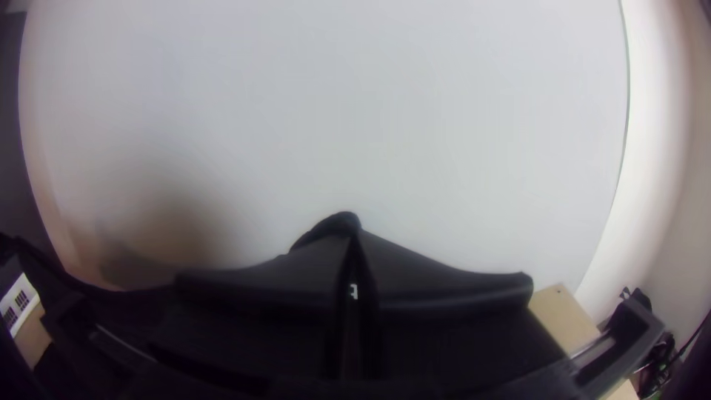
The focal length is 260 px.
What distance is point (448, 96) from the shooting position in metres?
0.302

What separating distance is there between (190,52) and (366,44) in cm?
23.9

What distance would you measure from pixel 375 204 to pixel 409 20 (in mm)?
246

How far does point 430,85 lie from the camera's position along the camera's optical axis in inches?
11.70

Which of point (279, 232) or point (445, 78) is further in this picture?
point (279, 232)

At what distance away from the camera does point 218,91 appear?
0.942 feet

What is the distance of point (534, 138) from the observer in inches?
12.78

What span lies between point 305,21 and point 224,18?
0.112 meters

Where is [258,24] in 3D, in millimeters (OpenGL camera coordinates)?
(-122, 181, -263)

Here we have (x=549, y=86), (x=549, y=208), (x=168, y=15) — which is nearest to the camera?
(x=168, y=15)

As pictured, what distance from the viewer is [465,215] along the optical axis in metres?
0.360

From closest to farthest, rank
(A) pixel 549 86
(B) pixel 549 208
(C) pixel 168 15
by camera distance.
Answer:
(C) pixel 168 15, (A) pixel 549 86, (B) pixel 549 208

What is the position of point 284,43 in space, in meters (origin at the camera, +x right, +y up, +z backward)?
(-0.087, 0.154, -0.273)

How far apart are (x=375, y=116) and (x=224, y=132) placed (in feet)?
0.657

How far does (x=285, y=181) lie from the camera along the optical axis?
0.330 meters

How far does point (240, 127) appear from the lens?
11.97 inches

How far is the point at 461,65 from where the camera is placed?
0.952 feet

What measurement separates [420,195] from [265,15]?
12.43 inches

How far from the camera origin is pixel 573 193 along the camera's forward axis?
365mm

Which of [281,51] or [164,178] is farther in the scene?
[164,178]

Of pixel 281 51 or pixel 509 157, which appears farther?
pixel 509 157

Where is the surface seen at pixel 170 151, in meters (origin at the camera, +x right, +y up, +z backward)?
(-0.280, 0.028, -0.309)

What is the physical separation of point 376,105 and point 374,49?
7.0 cm
